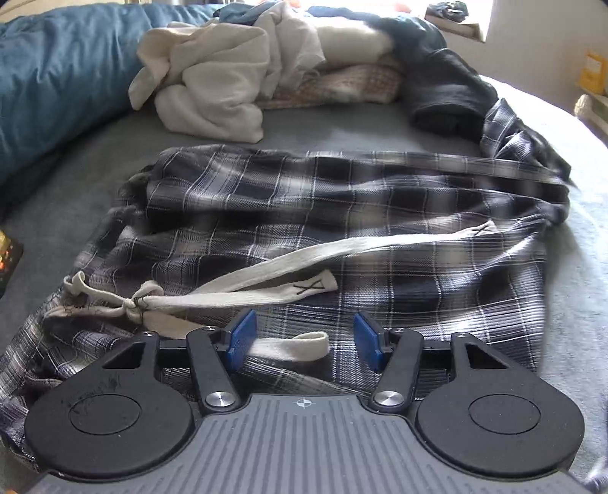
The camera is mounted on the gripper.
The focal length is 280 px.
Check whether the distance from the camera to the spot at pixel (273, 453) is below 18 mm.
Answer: No.
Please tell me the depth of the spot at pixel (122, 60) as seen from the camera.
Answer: 329 mm.
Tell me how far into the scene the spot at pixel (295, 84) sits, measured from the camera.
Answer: 356 mm.
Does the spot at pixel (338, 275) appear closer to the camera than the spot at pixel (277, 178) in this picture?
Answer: Yes.
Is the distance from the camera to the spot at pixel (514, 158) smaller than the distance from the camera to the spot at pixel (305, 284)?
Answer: No.
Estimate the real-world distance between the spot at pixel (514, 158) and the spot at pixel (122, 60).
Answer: 595 mm.
